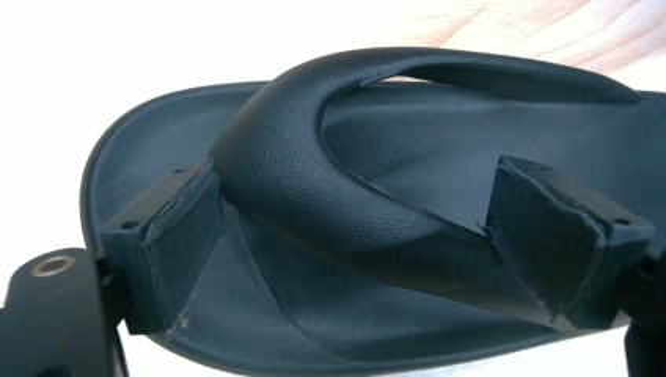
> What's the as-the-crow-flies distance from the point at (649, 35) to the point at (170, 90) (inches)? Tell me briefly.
The estimated distance from the point at (170, 90) to the point at (649, 35) is 9.7 in.
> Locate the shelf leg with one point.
This photo doesn't show any shelf leg.
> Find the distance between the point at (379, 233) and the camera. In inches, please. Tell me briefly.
The distance between the lens and the point at (379, 233) is 3.7 in.
